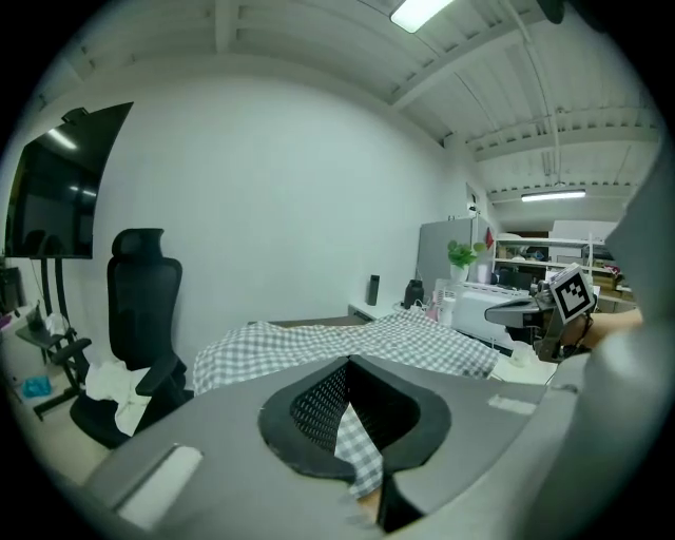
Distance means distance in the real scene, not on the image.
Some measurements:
The point at (308,239) and the point at (385,150) sit about 104.5 cm from each other.
The distance from the camera to the point at (404,248) is 132.1 cm.
Ranking the point at (253,354) and the point at (394,136) by depth, the farther comes out as the point at (394,136).
The depth of the point at (385,150) is 113.7 cm.
The z-distance from the camera to the point at (205,178) is 64.8 cm.
Between the point at (310,317) and the point at (404,248), the distance is 96.2 cm.
The range from the camera to the point at (310,317) is 101.8 cm.
From the viewpoint of this photo, the point at (308,239) is 95.8 cm away.
